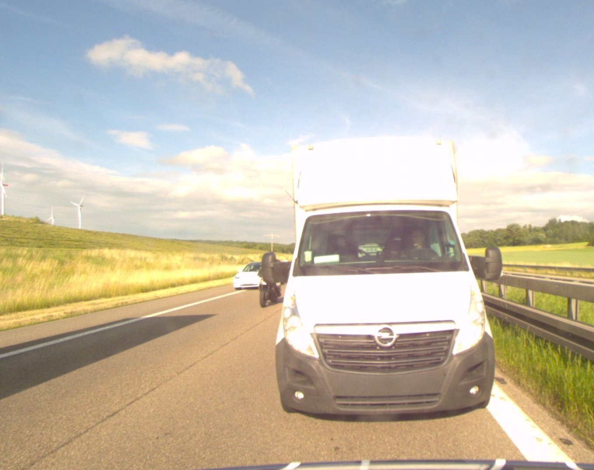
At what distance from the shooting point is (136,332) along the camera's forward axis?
10.4 meters

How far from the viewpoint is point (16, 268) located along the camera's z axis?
94.9 feet

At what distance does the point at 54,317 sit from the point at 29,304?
3.02 meters

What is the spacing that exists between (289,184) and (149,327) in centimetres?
715

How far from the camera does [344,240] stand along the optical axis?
5.42 metres

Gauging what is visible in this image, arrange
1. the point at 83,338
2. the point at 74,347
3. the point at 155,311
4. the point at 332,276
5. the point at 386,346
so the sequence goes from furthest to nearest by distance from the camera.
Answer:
the point at 155,311 → the point at 83,338 → the point at 74,347 → the point at 332,276 → the point at 386,346

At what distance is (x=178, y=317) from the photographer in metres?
12.6

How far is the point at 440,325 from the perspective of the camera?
124 inches

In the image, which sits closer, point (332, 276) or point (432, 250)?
point (332, 276)

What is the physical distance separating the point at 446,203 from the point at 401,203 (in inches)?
20.8

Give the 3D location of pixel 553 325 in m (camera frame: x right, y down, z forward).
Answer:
(3.87, 1.34, 5.35)

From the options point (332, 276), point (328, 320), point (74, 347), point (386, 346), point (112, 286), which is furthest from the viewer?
point (112, 286)

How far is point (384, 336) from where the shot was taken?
3137mm

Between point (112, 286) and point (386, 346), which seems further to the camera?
point (112, 286)

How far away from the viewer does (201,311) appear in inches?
537

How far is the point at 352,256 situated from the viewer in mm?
5182

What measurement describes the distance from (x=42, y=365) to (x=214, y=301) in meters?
9.55

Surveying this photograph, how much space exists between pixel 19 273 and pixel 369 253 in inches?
1110

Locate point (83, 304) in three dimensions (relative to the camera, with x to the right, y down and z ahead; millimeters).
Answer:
(-8555, 2934, 18276)

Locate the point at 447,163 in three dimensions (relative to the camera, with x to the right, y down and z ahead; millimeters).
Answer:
(2154, -1020, 5398)

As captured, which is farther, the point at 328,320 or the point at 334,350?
the point at 328,320

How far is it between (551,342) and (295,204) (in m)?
3.77

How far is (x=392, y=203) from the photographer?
14.6 feet
